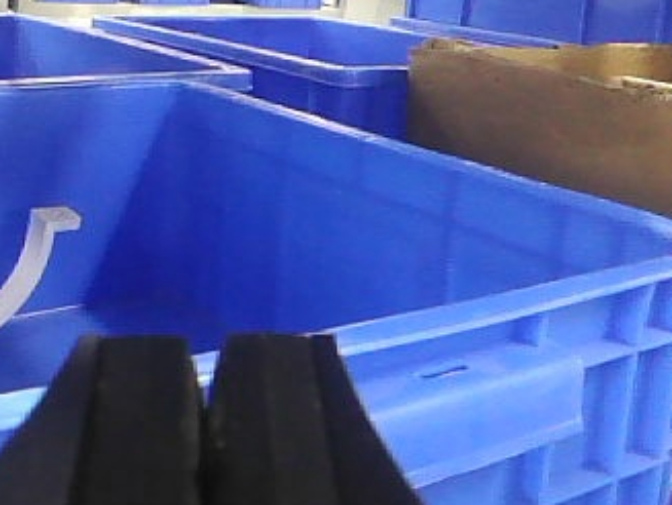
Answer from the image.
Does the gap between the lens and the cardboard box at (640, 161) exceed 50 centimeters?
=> yep
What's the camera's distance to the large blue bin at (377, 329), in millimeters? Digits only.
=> 306
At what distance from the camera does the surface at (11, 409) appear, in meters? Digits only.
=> 0.241
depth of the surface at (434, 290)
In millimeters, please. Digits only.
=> 538
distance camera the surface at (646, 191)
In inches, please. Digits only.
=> 26.2
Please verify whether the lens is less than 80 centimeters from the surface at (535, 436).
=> yep
